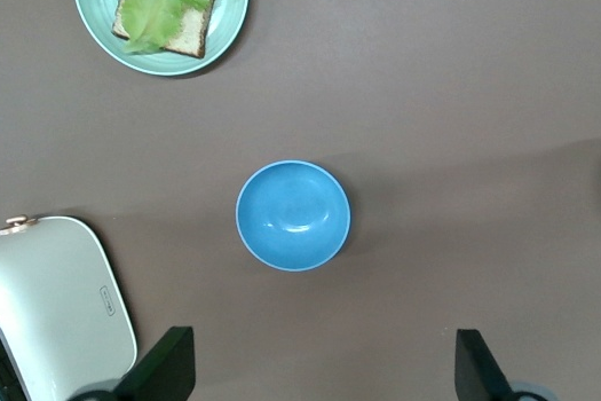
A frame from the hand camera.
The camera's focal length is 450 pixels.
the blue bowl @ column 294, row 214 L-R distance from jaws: Left by 6.7 centimetres
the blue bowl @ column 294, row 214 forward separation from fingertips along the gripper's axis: 40.1 centimetres
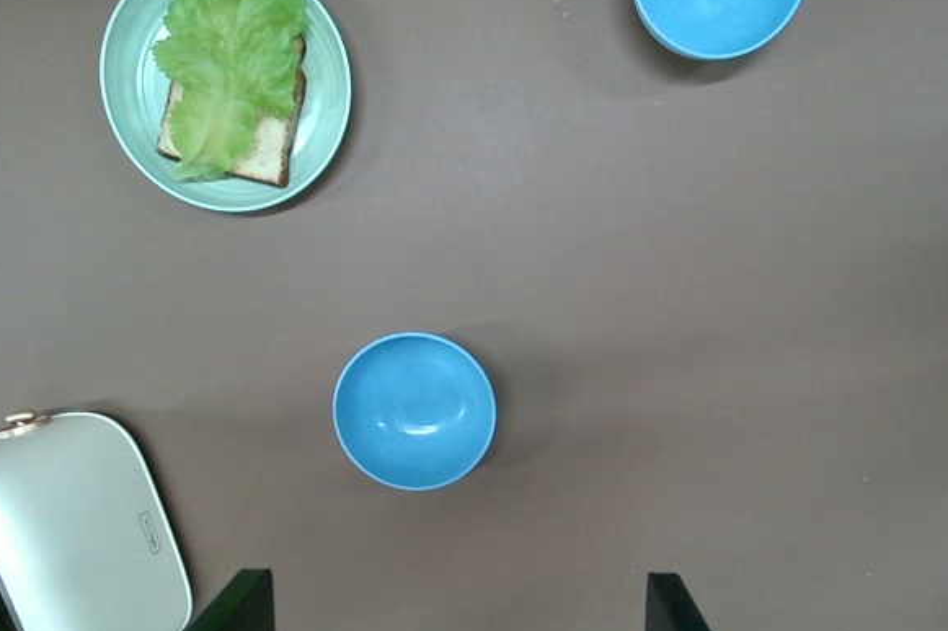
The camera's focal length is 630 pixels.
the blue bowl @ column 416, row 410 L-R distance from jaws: Left by 6.7 centimetres
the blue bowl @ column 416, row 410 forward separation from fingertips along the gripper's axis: 40.1 centimetres
